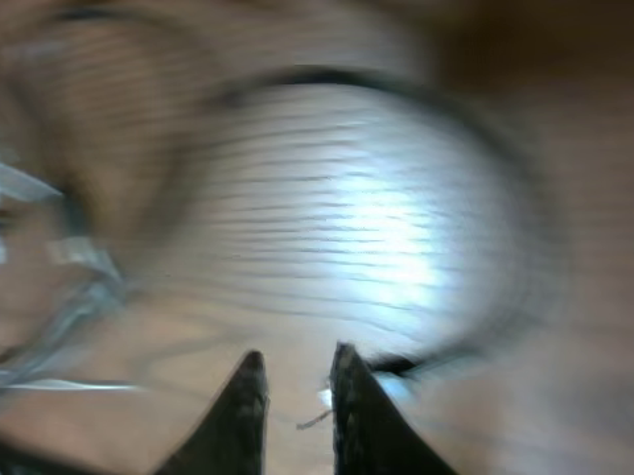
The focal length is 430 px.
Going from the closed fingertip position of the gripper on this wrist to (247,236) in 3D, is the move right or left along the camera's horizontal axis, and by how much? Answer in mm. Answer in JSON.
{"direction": "left", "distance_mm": 22}

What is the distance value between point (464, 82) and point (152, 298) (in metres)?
0.174

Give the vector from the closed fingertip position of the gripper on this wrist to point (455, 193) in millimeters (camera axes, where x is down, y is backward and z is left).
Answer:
(-48, -40, -48)

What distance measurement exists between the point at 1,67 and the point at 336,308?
0.558 feet

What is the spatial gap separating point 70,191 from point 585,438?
24.0cm

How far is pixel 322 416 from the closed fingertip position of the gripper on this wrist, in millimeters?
135

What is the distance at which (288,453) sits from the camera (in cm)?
24.7

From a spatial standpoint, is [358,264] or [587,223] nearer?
[587,223]

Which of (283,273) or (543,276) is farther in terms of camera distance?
(283,273)

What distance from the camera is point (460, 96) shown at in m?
0.120

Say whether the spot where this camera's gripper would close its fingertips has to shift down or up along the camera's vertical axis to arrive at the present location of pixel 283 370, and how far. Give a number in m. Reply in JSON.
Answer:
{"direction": "down", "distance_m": 0.030}

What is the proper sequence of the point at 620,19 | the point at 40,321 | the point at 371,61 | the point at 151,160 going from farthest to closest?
1. the point at 40,321
2. the point at 151,160
3. the point at 371,61
4. the point at 620,19

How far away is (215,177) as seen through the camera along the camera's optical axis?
0.162 metres

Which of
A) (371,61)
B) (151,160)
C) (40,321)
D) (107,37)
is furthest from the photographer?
(40,321)

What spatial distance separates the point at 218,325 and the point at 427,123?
13.7 cm

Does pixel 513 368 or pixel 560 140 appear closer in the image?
pixel 560 140

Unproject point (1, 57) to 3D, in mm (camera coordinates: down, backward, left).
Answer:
(-73, -165, 128)

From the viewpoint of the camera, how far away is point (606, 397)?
0.156 metres

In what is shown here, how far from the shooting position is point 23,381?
331 mm

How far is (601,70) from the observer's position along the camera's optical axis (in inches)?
4.22

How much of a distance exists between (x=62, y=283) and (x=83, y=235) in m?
0.049

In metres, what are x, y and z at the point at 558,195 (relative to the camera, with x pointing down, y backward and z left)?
(-0.012, -0.126, -0.068)

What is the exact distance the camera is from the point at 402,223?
0.480 feet

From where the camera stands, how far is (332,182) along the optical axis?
147 millimetres

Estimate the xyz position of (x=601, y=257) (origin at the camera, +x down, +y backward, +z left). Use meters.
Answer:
(0.006, -0.131, -0.084)

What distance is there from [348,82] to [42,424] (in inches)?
16.04

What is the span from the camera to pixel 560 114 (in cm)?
11.5
